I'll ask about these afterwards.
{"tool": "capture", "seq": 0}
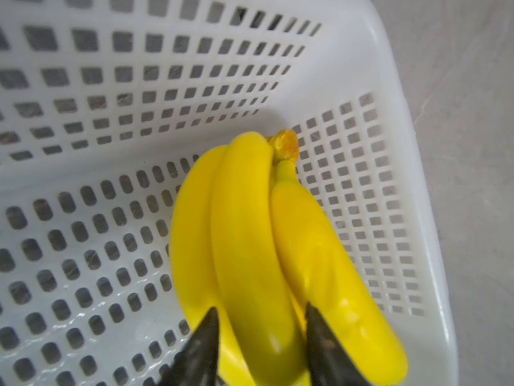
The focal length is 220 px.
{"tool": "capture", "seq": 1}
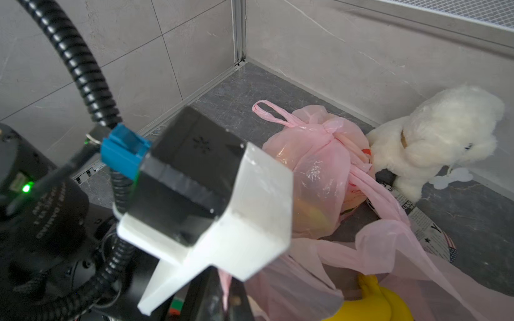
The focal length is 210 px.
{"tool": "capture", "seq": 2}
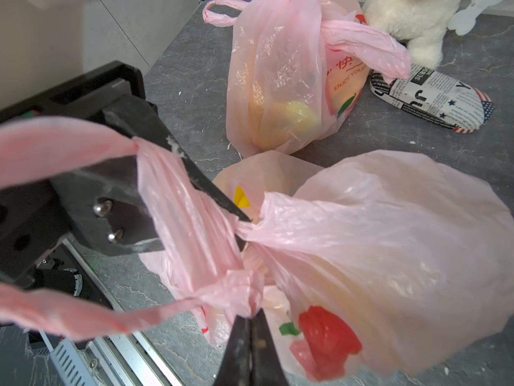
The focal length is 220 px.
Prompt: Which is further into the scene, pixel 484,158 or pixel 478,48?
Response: pixel 478,48

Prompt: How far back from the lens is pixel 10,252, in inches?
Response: 2.9

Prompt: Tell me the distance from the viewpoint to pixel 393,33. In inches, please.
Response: 12.7

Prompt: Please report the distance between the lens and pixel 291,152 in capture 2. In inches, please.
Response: 12.1

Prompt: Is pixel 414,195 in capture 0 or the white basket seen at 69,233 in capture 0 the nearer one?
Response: white basket seen at 69,233 in capture 0

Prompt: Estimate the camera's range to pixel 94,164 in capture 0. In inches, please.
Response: 4.7

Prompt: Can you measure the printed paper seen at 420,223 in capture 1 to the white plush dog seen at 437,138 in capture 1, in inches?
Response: 6.4

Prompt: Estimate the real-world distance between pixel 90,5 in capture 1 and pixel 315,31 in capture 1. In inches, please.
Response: 21.3

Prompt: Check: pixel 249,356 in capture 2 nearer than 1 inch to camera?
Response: No

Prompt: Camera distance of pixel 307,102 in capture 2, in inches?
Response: 10.2

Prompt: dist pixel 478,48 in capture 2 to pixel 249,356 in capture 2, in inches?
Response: 20.3

